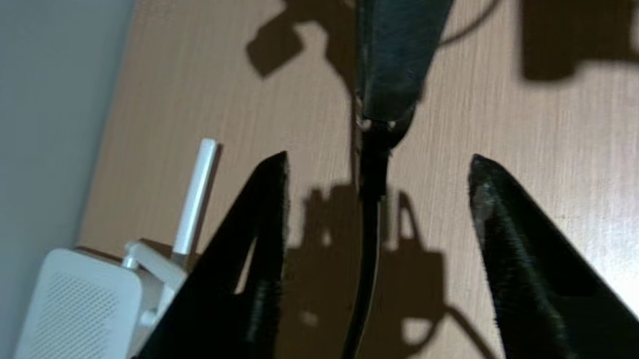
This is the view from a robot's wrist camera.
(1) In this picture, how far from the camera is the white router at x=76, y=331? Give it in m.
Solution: about 0.355 metres
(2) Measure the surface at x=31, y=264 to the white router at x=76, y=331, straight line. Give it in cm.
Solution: about 8.0 centimetres
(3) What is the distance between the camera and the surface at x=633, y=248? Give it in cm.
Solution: about 26.2 centimetres
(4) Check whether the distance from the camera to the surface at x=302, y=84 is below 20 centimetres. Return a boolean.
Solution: false
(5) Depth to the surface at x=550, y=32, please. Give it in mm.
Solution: about 306 millimetres
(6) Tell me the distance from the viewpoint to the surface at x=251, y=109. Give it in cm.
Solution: about 38.8 centimetres
